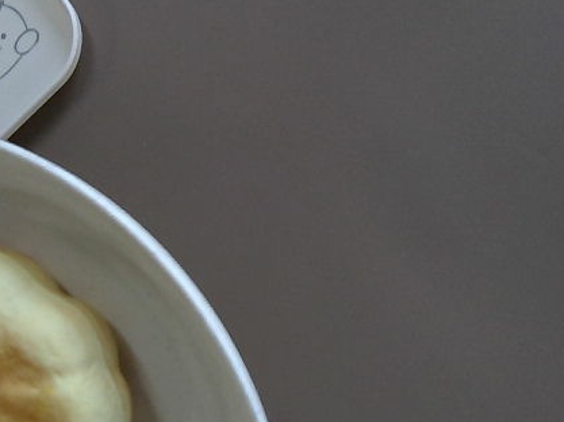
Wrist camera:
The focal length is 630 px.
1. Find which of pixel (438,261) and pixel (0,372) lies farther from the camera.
pixel (438,261)
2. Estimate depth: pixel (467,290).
approx. 0.31m
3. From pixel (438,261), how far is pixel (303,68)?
approx. 0.12m
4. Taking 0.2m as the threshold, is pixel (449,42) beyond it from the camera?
yes
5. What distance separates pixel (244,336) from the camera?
approx. 0.33m
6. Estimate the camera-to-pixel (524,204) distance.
approx. 0.31m
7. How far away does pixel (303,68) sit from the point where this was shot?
approx. 0.33m
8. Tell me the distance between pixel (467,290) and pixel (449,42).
approx. 0.12m
